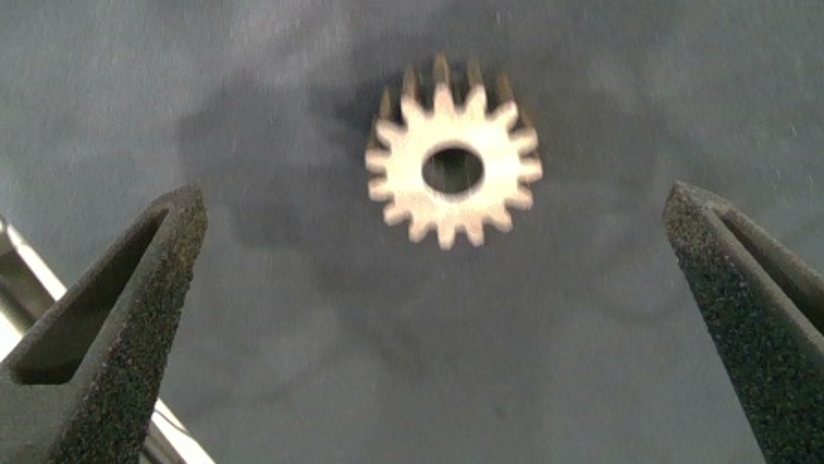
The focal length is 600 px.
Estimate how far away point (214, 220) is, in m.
0.19
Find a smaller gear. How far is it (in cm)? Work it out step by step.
Location: (455, 166)
Edges: (373, 133), (540, 178)
Size in the image = √((540 − 373)² + (178 − 133)²) = 173 px
True size ≈ 4.2 cm
Distance from the camera = focal length × true size / size in the image = 600 × 4.2 / 173 = 14.6 cm
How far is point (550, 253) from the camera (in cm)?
18.5
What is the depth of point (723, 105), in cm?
15.7
